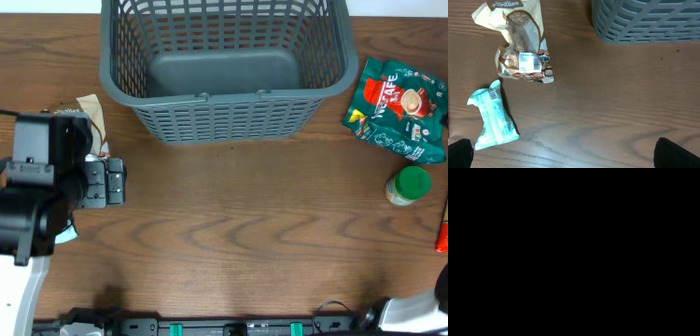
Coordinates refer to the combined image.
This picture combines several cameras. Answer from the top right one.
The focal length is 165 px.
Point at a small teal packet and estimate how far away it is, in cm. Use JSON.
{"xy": [494, 117], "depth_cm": 31.7}
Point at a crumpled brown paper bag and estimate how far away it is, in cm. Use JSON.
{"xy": [521, 48], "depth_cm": 32.5}
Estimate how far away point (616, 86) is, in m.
0.346
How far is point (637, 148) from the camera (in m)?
0.333
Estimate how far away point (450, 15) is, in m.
0.383
